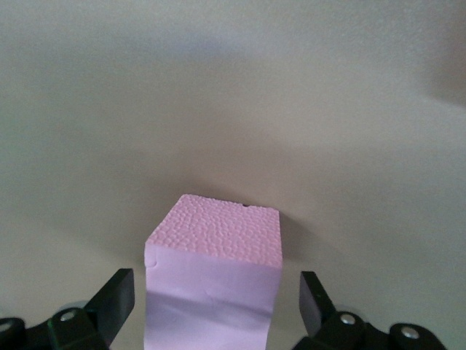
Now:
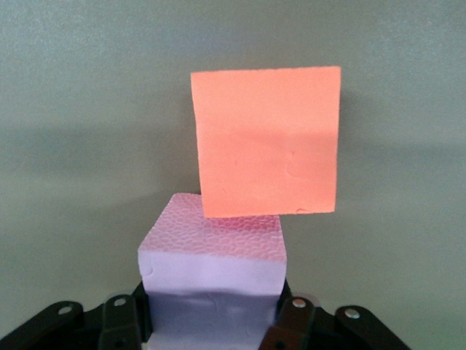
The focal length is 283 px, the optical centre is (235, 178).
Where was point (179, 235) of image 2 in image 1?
moved
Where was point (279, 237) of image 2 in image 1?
moved
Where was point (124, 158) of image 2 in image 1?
[425, 24]
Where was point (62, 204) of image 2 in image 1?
[297, 63]
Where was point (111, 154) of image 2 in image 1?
[410, 12]
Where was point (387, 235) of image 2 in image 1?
out of view
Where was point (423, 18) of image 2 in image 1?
out of view
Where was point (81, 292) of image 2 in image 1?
[251, 185]
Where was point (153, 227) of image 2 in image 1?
moved
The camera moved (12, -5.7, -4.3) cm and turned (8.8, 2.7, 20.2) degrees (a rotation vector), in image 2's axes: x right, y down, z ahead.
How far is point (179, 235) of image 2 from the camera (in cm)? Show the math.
In image 1: it moved, so can't triangulate
Depth by eye ≈ 11.7 cm
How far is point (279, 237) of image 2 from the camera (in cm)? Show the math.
In image 1: it moved, so can't triangulate
Depth by eye ≈ 11.9 cm
